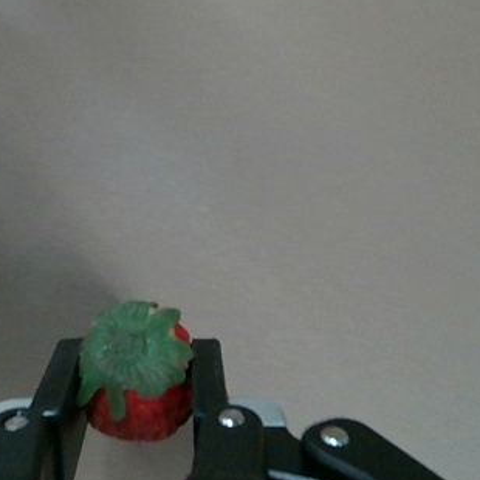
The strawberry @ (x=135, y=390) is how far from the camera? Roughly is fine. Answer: 5 in.
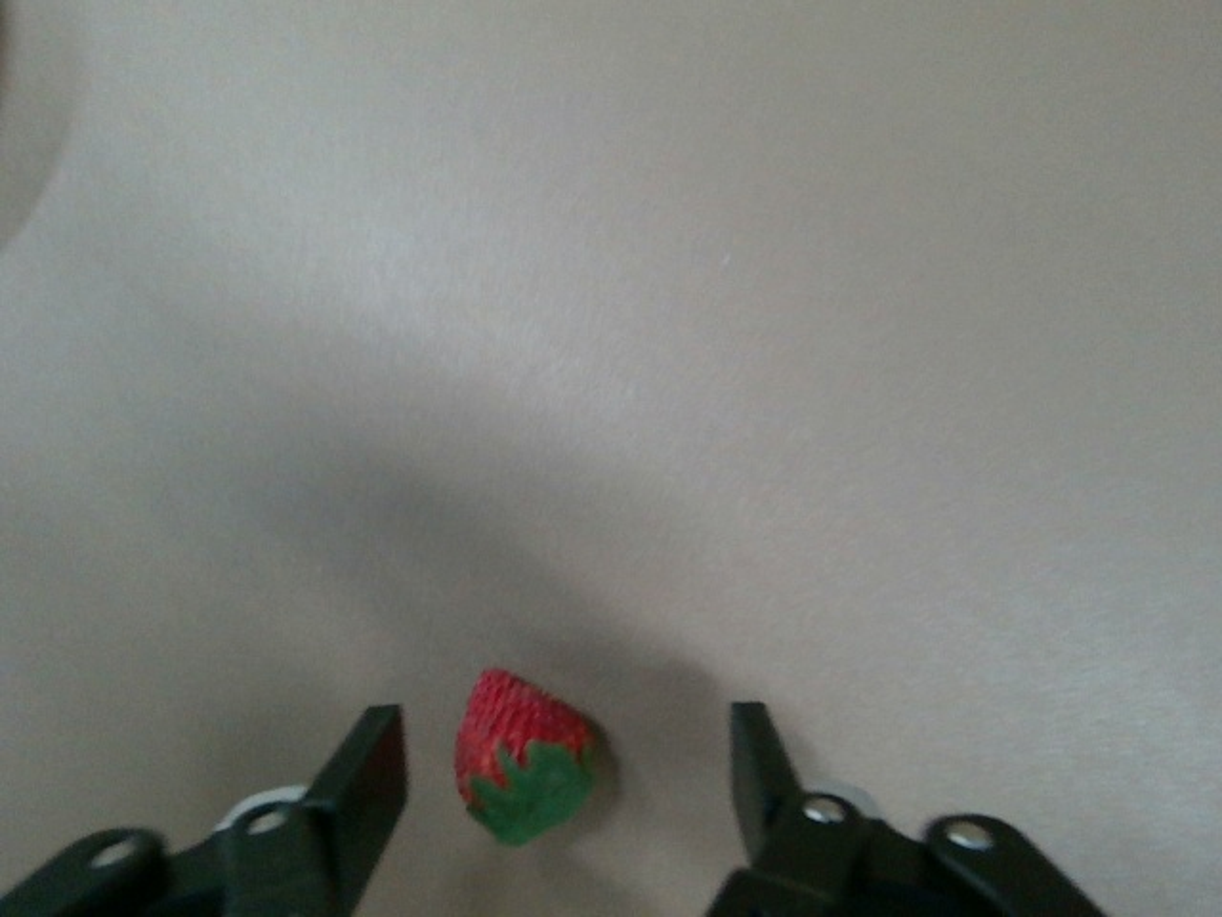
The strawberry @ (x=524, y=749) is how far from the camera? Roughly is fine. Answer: 6 in.
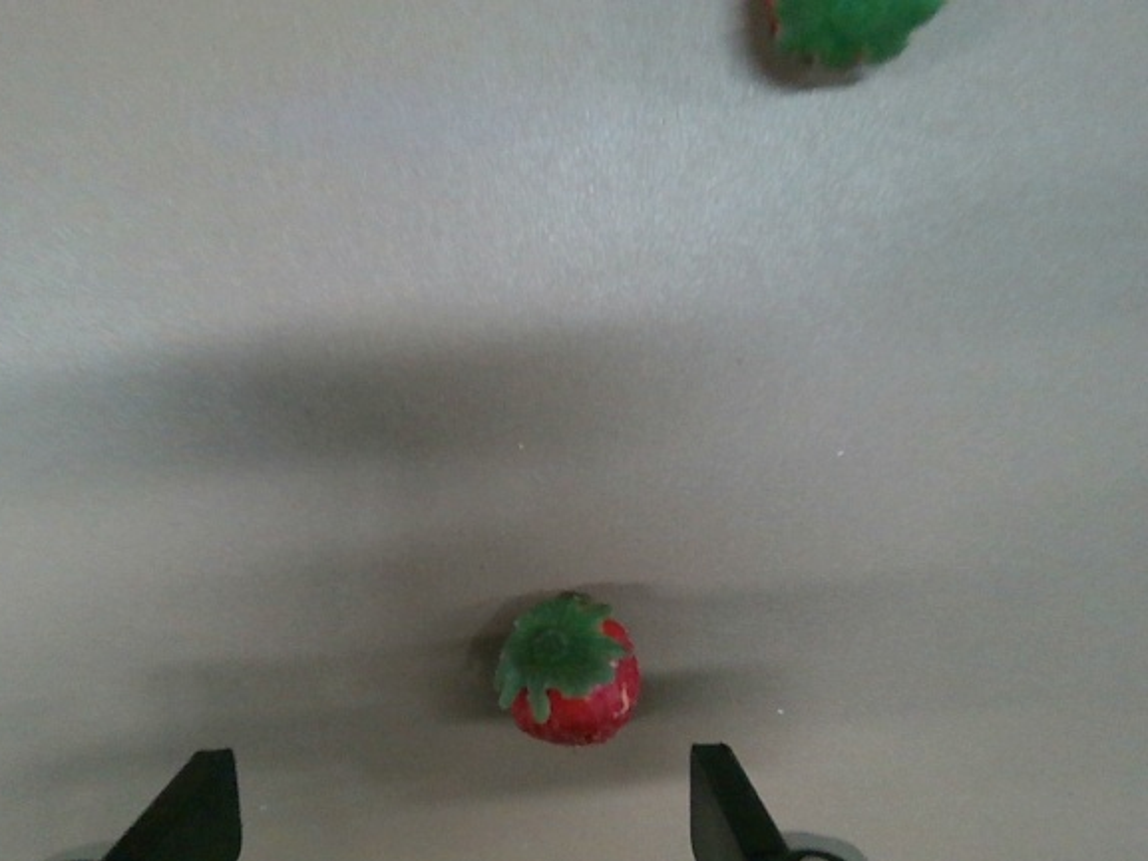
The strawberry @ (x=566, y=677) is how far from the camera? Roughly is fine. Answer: 6 in.
